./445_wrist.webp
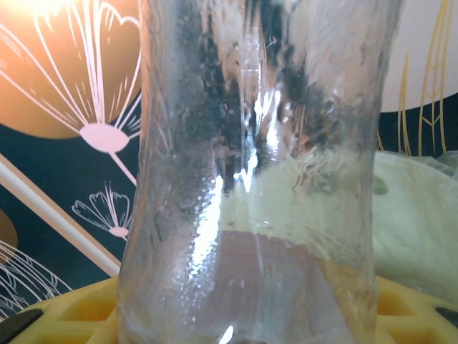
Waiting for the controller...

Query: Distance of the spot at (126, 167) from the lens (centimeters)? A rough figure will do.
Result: 37
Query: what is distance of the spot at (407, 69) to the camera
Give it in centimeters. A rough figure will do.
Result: 28
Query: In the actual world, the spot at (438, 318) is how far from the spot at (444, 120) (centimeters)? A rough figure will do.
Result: 34
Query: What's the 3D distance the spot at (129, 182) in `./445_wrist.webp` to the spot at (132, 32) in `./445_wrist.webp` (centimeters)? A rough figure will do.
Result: 19
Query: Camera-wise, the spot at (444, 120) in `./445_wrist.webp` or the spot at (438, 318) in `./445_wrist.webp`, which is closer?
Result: spot at (438, 318) in `./445_wrist.webp`
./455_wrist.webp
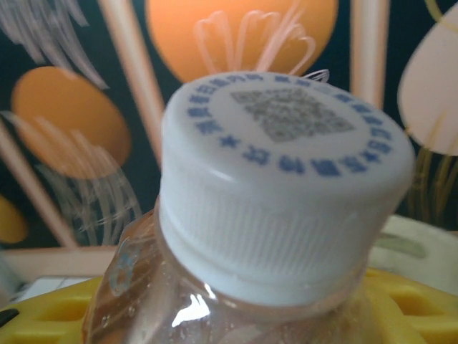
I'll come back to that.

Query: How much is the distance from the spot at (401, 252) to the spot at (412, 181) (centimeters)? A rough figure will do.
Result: 19
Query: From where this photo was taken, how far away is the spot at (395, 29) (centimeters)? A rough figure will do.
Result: 38
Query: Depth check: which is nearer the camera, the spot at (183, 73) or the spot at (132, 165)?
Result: spot at (183, 73)
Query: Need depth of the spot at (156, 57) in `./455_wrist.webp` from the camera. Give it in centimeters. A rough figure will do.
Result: 45
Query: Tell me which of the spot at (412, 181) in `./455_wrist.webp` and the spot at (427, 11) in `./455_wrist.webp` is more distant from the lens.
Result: spot at (412, 181) in `./455_wrist.webp`
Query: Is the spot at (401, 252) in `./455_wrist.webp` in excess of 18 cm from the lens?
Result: Yes
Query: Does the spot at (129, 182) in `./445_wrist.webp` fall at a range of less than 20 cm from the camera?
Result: No
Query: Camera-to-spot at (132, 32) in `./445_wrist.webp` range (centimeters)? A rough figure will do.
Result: 28
